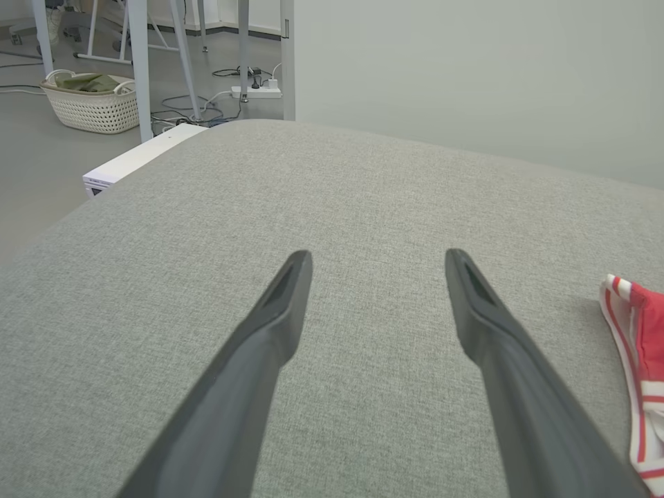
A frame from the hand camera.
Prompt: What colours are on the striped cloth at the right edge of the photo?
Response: Red and white

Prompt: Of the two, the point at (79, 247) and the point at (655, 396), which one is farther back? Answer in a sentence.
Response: In this photo, of the point at (79, 247) and the point at (655, 396), the more distant one is the point at (79, 247).

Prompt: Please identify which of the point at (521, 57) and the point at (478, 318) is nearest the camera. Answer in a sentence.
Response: Of the point at (478, 318) and the point at (521, 57), the one nearer the lens is the point at (478, 318).

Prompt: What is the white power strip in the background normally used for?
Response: Plugging in several electrical devices

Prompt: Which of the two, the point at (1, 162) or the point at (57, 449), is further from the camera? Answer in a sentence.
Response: Between the point at (1, 162) and the point at (57, 449), the object deeper in the scene is the point at (1, 162).

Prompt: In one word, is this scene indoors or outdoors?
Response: Indoors

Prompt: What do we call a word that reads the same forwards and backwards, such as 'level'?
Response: A word that reads the same in both directions is called a palindrome.

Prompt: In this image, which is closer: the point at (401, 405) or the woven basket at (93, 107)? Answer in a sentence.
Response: Of the point at (401, 405) and the woven basket at (93, 107), the camera is closer to the point at (401, 405).

